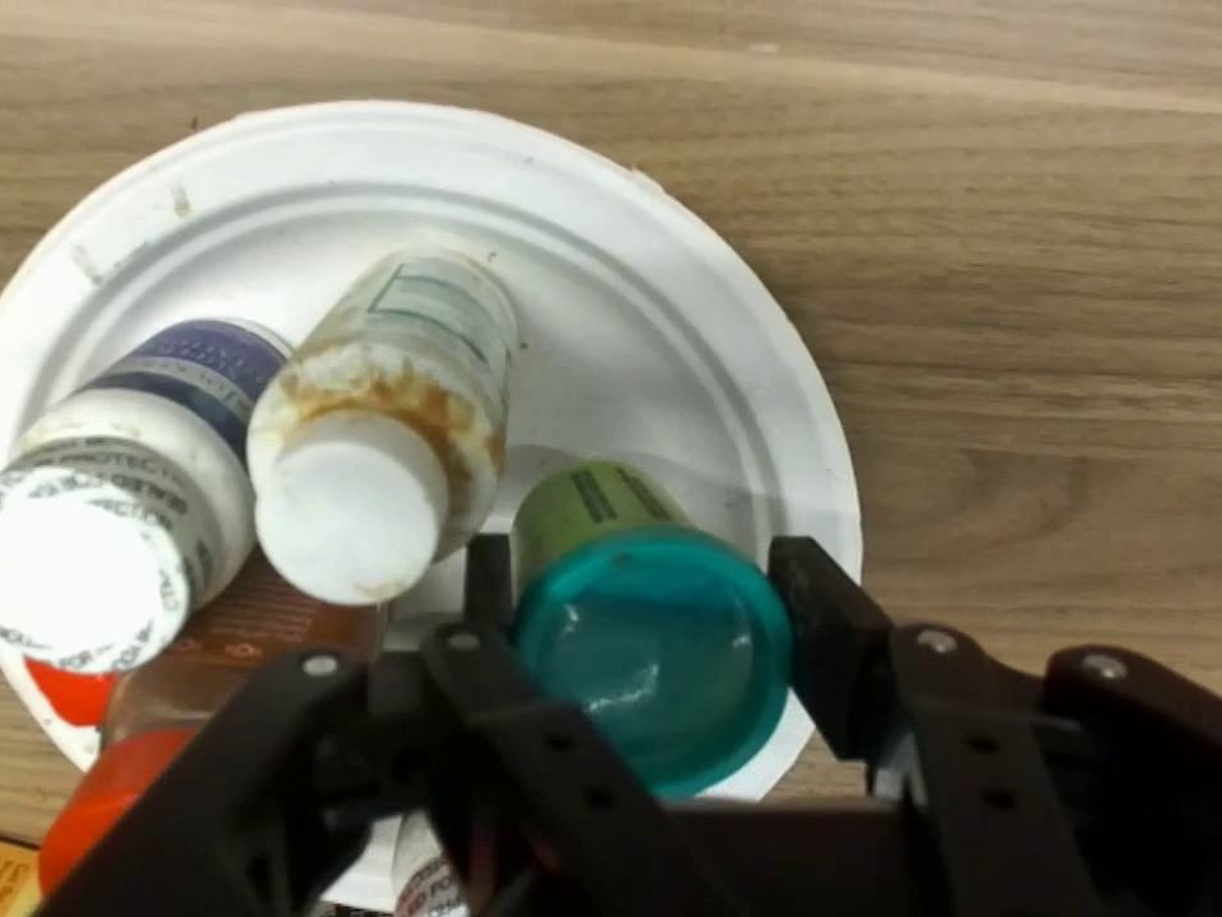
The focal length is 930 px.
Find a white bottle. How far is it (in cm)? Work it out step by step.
Location: (382, 415)
Endpoints: (295, 354), (490, 504)
Size in pixels = √((490 − 295)² + (504 − 354)²) = 246 px
Physical size ≈ 3.9 cm
Depth = focal length × physical size ÷ size in pixels = 930 × 3.9 ÷ 246 = 14.7 cm
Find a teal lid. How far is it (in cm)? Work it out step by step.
Location: (653, 632)
Endpoints: (570, 551), (768, 738)
Size in pixels = √((768 − 570)² + (738 − 551)²) = 272 px
Physical size ≈ 4.6 cm
Depth = focal length × physical size ÷ size in pixels = 930 × 4.6 ÷ 272 = 15.7 cm
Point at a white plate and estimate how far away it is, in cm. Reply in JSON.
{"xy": [670, 383], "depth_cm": 21.4}
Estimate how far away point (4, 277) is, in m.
0.223
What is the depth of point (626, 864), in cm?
7.8
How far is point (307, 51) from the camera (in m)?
0.197
